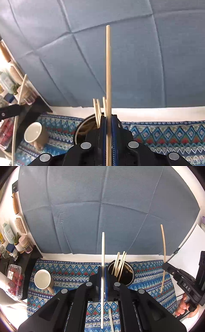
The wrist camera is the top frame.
Question: Who is nearer to the camera, pixel (81, 46) or pixel (151, 16)?
Answer: pixel (151, 16)

Question: Who is nearer to the camera, pixel (11, 37) or pixel (170, 143)?
Answer: pixel (170, 143)

Question: Who is nearer to the camera, pixel (174, 39) or pixel (31, 35)?
Answer: pixel (174, 39)

Question: Estimate depth: pixel (103, 52). In centimeters, please.
Answer: roughly 33.8 cm

Question: For the log: distance between pixel (170, 143) and pixel (174, 39), in centimeters?
Answer: roughly 28.3 cm

Question: Not the pixel distance, the real one: how far is pixel (103, 52) from pixel (151, 16), in centimeters?
Answer: roughly 15.4 cm

